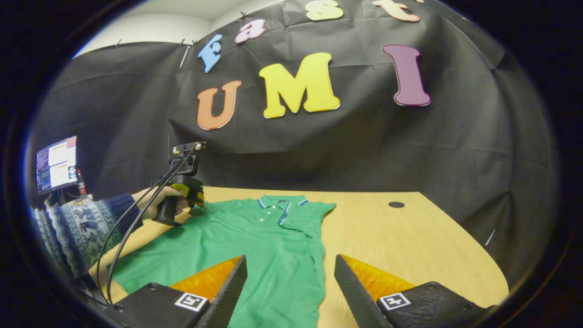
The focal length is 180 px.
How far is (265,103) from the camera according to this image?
0.756 m

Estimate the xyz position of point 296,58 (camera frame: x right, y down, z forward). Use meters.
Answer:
(0.022, -0.535, 0.667)

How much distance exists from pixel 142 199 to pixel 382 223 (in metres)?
0.550

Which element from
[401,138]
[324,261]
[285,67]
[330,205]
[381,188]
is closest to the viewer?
[324,261]

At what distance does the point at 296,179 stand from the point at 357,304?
69.4cm

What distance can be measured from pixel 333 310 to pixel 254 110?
83.2cm

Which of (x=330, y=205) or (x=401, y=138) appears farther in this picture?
(x=401, y=138)

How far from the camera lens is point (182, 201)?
15.14 inches

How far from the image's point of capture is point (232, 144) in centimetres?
84.0

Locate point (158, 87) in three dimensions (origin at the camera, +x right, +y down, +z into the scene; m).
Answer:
(-0.899, -0.627, 0.852)

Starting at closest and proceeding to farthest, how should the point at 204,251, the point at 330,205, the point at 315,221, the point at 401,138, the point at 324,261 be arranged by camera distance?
the point at 324,261, the point at 204,251, the point at 315,221, the point at 330,205, the point at 401,138

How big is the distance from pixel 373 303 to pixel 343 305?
15.8cm

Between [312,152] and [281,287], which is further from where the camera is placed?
[312,152]

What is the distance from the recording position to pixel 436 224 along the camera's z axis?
30.5 centimetres

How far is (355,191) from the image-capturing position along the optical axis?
0.675 m

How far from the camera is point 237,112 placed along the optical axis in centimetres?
81.5

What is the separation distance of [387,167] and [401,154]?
7.7 cm

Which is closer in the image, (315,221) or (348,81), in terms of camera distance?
(315,221)

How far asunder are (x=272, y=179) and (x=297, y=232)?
46.1cm

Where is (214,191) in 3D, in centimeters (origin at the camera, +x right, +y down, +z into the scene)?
(-36.6, 14.2, 78.2)

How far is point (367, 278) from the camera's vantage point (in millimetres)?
88

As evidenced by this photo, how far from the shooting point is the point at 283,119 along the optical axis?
0.728m

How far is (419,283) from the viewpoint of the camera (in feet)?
0.501
